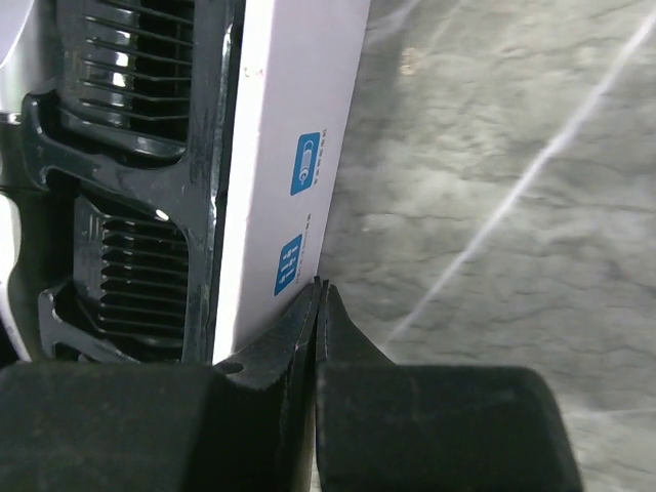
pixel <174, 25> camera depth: 95 millimeters
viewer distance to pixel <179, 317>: 117 millimeters
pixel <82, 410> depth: 32 millimeters
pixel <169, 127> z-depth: 103 millimeters
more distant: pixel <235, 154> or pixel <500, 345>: pixel <500, 345>
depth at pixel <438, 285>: 139 millimeters
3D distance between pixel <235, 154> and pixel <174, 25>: 36 millimeters
